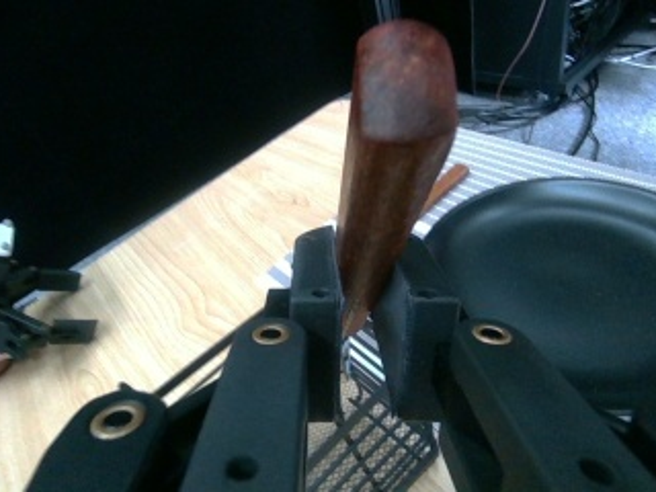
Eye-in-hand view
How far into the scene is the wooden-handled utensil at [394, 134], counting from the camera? 0.054 meters
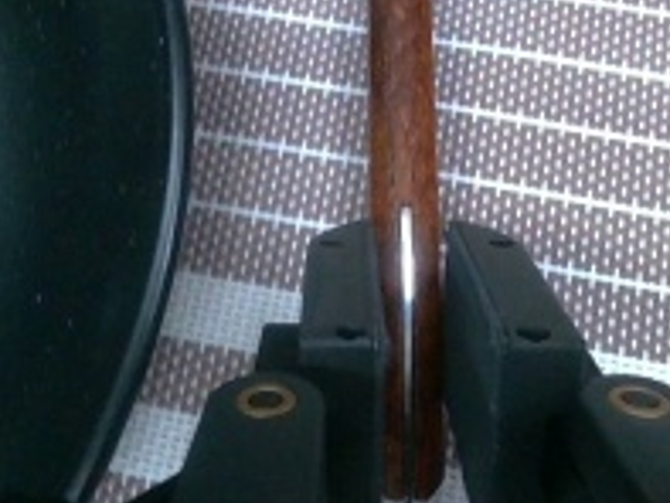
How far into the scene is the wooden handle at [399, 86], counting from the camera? 0.100 meters
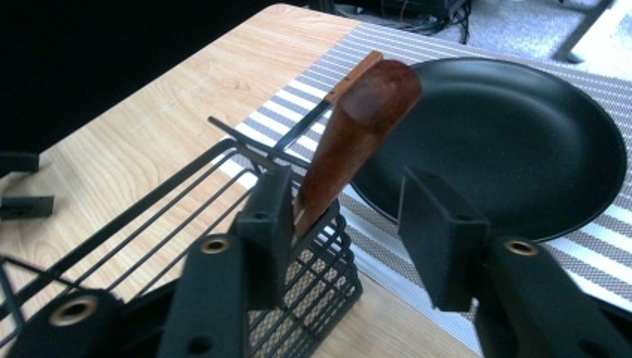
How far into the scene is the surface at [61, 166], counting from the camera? 0.394 meters
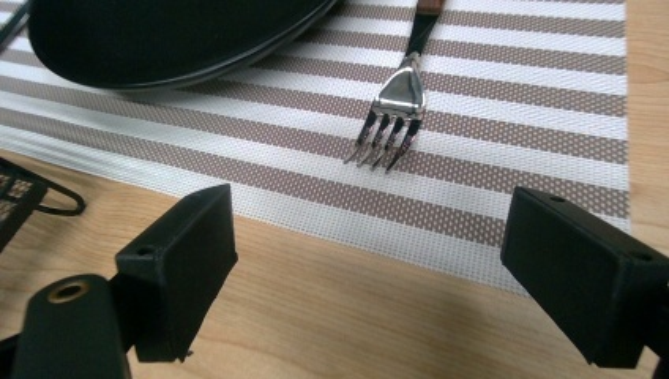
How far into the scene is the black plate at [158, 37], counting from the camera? 0.202 meters
